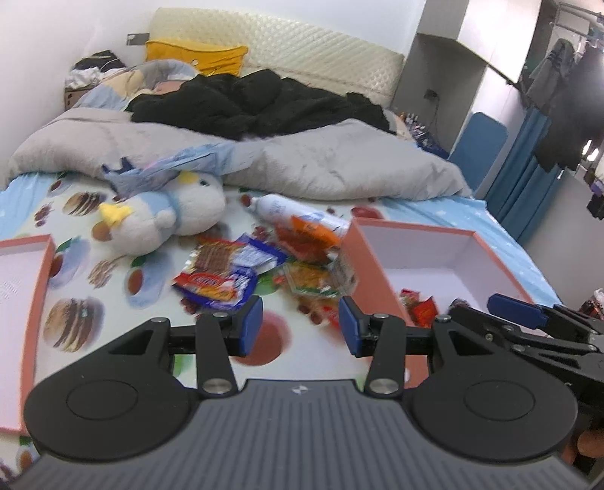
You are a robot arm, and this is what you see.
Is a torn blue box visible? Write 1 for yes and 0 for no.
0

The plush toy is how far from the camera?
approx. 0.41 metres

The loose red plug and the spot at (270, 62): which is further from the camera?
loose red plug not found

